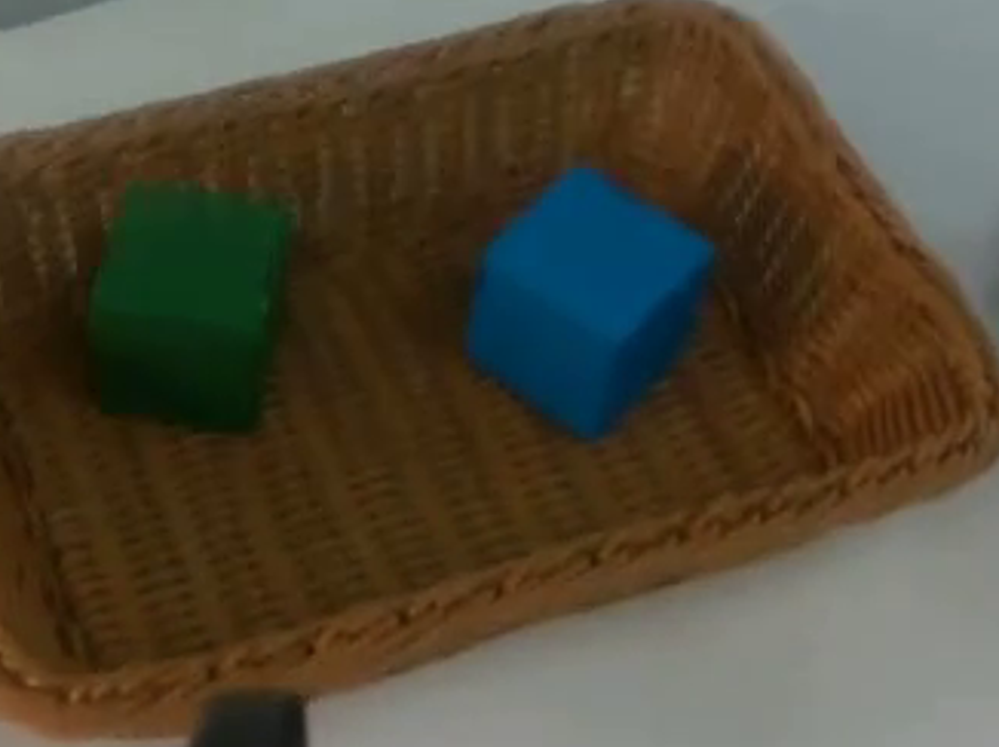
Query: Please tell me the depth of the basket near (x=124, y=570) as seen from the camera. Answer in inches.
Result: About 20.7 in.
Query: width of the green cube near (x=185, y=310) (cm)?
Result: About 5.2 cm.
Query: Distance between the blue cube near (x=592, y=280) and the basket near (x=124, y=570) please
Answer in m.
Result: About 0.155 m.
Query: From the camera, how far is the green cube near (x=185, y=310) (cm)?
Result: About 51.9 cm.
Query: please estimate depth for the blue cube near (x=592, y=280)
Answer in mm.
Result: About 532 mm.
